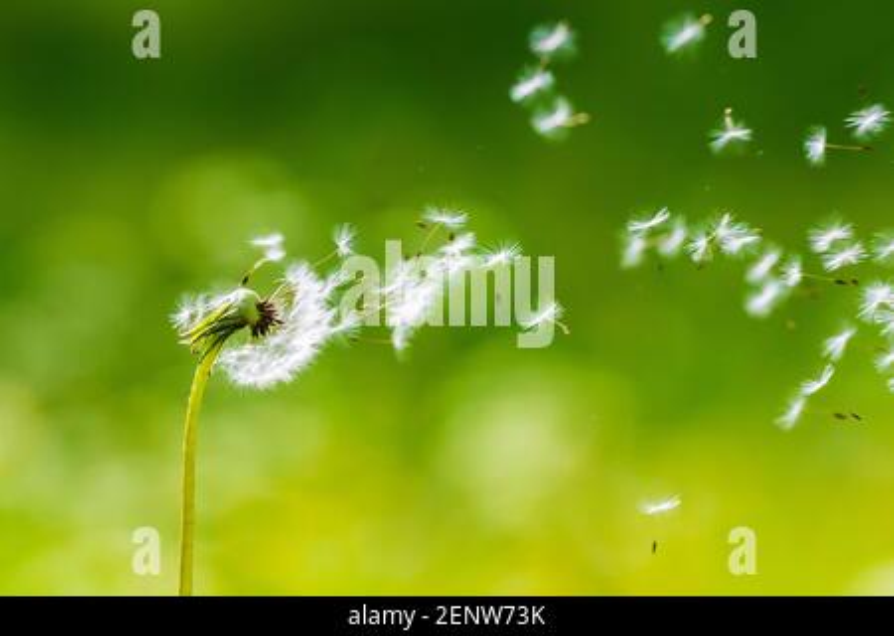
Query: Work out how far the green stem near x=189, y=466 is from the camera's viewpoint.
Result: 30.2 centimetres.
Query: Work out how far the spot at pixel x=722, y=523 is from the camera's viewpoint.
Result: 40.7 centimetres.
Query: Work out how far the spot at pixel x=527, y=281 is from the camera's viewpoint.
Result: 40.3 centimetres.
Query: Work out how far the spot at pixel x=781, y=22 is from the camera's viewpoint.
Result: 45.4 centimetres.
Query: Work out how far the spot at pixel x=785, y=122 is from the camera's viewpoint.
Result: 44.5 centimetres.
